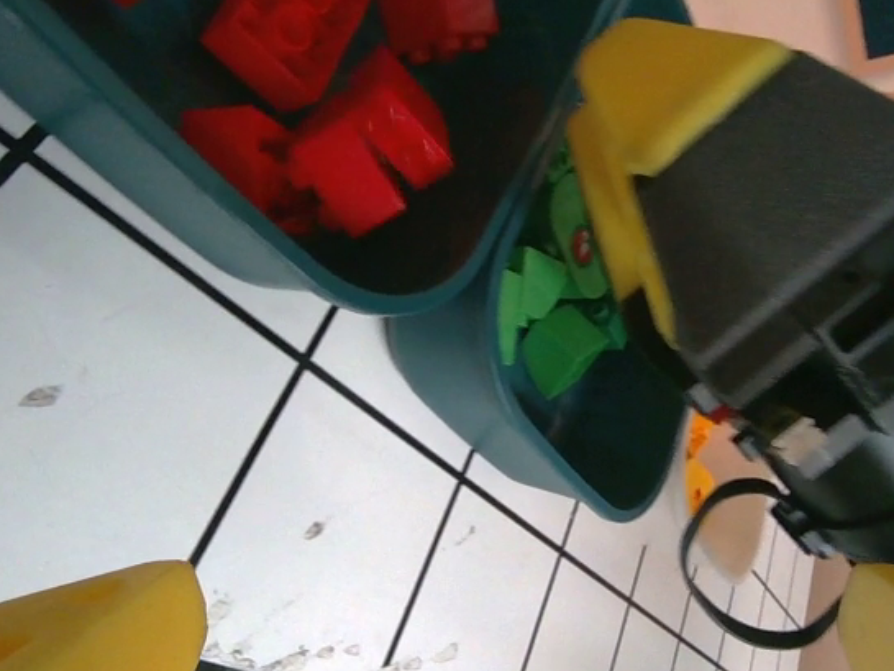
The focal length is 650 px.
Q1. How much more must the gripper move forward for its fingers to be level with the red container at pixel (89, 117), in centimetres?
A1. 7.6 centimetres

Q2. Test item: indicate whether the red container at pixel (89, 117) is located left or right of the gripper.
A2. left

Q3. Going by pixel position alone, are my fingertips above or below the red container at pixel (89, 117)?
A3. below

